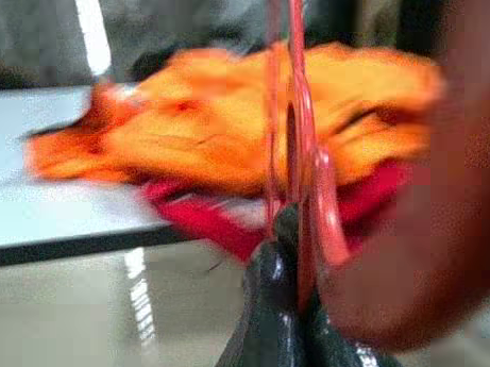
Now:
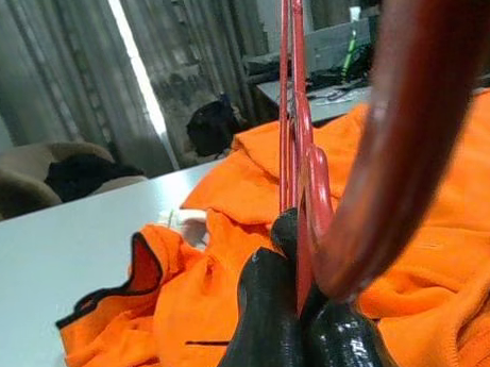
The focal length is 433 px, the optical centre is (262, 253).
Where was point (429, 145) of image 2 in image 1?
on the gripper
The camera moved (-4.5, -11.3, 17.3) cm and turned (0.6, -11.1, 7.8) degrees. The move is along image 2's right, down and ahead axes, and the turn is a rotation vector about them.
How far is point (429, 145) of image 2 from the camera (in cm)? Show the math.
In image 1: it moves with the camera, so can't triangulate
Depth ≈ 5.8 cm
